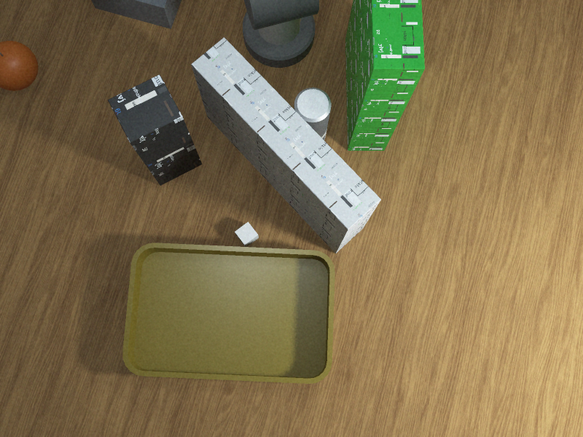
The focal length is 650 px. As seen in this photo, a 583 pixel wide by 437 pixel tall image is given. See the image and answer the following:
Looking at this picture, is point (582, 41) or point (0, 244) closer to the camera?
point (0, 244)

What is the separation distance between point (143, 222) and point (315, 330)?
0.317 m

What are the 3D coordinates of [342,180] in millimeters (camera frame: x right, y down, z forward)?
(65, -48, 839)

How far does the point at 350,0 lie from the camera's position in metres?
1.111

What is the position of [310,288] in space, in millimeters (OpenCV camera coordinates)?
(30, 109, 1004)

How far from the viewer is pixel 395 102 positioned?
854mm

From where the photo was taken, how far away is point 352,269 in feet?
3.328

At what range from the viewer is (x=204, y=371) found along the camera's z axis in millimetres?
976

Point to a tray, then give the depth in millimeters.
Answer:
[229,313], 995 millimeters

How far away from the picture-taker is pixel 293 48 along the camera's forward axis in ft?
3.454

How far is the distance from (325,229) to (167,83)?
1.219ft

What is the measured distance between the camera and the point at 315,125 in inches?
37.06

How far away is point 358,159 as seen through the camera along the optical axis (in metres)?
1.052

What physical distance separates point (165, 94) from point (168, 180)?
0.712ft

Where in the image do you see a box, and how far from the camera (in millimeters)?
(283,146), 847 millimeters

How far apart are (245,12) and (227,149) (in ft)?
0.802

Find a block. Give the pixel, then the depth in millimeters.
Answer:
(246, 234), 997 millimeters

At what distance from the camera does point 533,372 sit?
986 mm

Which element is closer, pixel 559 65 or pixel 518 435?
pixel 518 435
